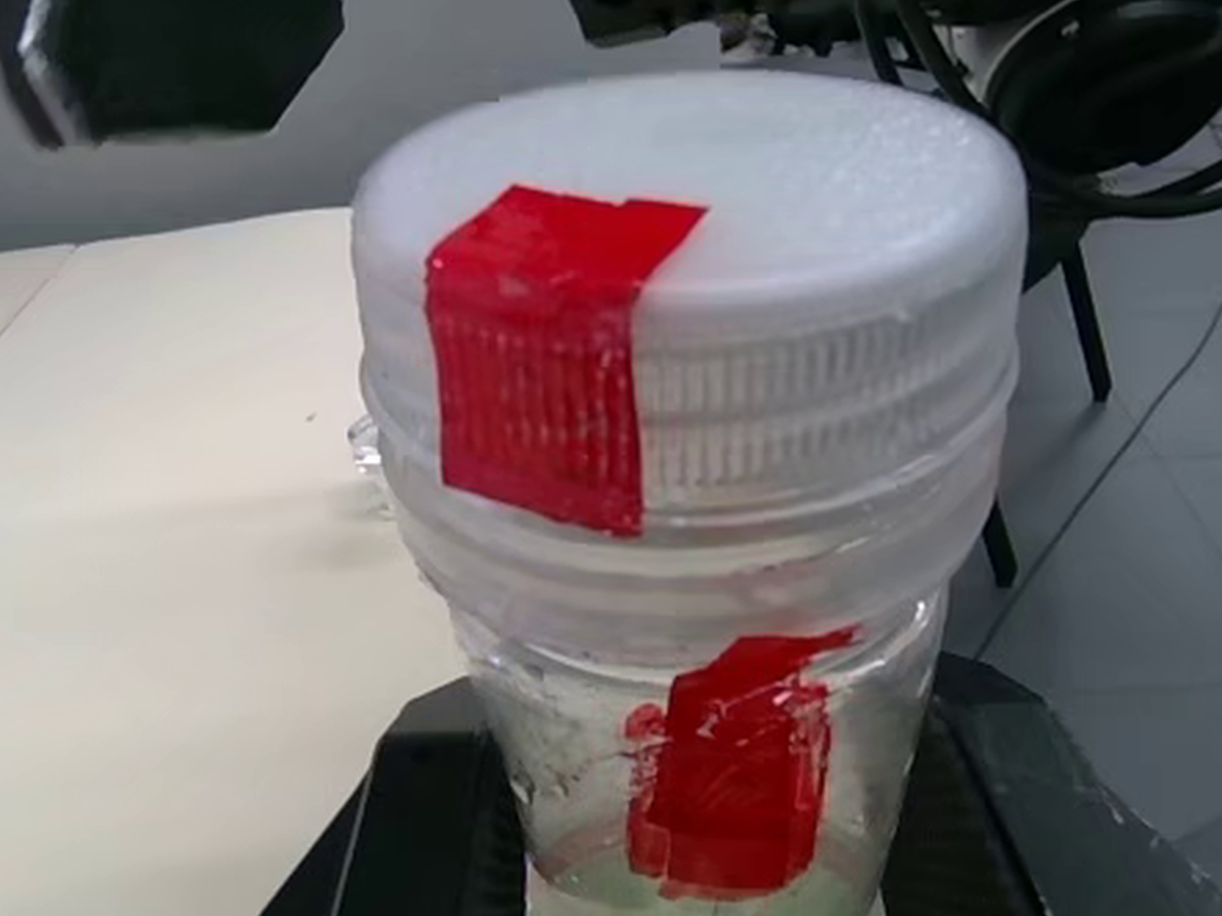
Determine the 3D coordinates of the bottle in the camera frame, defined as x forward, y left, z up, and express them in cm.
(5.2, -0.5, 1.3)
